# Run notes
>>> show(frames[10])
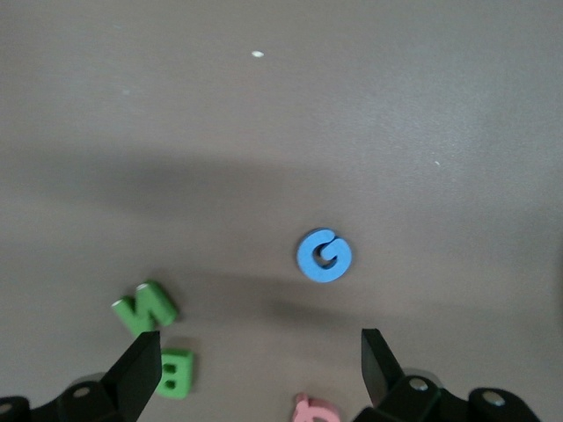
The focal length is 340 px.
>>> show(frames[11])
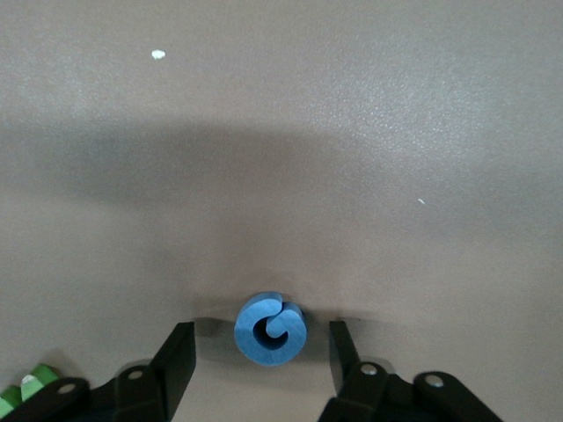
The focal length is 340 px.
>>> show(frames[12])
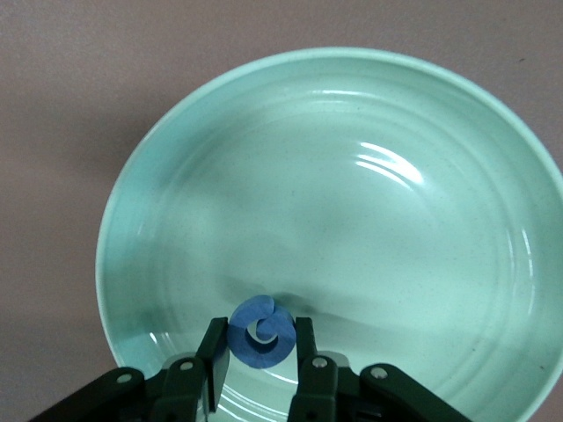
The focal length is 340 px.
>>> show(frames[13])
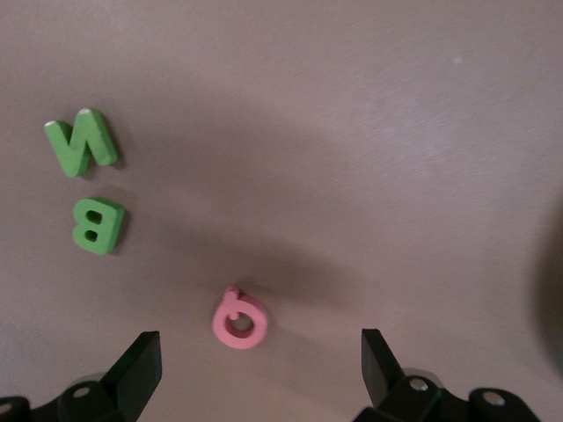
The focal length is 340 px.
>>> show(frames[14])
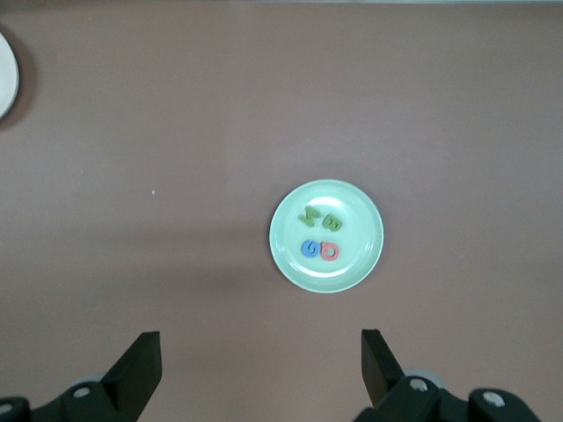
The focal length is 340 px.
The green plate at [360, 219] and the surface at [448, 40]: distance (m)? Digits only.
0.349
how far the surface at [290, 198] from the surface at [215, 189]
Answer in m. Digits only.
0.137
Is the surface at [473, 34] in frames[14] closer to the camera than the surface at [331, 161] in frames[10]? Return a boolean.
false
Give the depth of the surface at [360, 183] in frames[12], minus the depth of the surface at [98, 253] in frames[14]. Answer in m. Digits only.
-0.469
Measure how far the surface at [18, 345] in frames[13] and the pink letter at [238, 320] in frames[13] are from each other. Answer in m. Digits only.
0.153
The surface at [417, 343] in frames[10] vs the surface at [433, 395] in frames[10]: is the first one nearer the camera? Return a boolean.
false
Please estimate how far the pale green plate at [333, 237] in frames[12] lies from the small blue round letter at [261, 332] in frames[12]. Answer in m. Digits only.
0.053
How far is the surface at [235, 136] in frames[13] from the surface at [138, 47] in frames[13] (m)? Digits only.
0.069
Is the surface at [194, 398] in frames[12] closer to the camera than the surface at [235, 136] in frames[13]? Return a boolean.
true
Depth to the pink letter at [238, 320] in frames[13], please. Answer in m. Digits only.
0.209
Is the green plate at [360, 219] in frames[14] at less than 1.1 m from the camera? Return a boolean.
true
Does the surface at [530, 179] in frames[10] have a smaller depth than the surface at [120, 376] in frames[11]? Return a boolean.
false
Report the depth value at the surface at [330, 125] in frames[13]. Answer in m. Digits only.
0.180
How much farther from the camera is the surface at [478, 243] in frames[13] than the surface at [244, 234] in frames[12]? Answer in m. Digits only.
0.033
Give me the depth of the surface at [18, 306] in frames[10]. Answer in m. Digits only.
0.231
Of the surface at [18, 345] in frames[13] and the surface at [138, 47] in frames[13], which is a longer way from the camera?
surface at [18, 345] in frames[13]
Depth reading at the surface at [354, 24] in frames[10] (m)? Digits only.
0.190
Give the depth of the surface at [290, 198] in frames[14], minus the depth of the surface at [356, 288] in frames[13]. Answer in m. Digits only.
0.394
